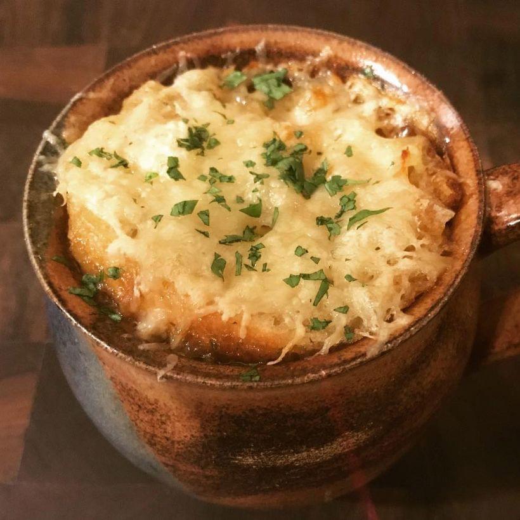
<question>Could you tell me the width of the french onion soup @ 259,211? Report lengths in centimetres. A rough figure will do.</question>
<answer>10 centimetres</answer>
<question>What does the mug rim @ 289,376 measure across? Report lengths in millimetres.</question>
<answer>109 millimetres</answer>
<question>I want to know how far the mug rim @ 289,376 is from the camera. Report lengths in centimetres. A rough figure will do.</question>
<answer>20 centimetres</answer>
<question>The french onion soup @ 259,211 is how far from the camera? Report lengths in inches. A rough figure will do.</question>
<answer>9 inches</answer>
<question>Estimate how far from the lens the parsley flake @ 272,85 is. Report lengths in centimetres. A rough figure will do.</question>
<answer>27 centimetres</answer>
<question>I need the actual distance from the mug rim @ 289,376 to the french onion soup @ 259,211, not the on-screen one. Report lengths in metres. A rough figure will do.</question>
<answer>0.05 metres</answer>
